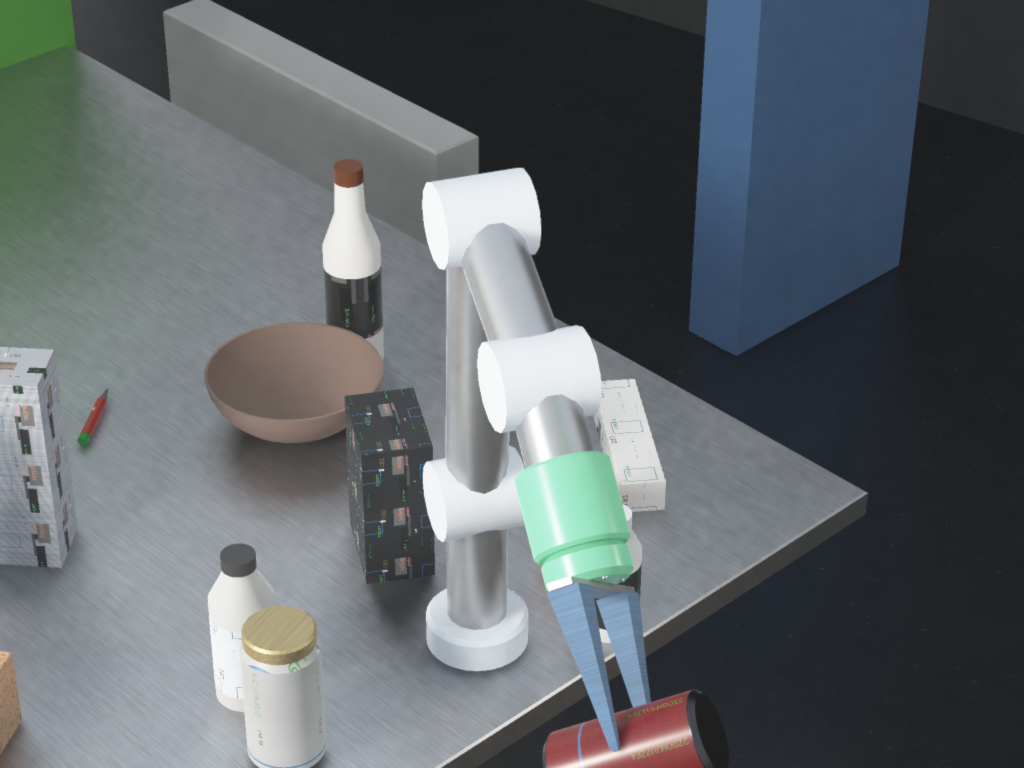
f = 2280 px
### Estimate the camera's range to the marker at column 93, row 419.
2.32 metres

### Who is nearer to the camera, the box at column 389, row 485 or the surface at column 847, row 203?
the box at column 389, row 485

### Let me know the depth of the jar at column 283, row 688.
1.85 metres

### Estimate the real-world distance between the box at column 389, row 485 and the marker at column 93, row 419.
0.41 metres

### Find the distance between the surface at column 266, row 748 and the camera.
1.89 metres

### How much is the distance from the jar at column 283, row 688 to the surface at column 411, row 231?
1.55 metres

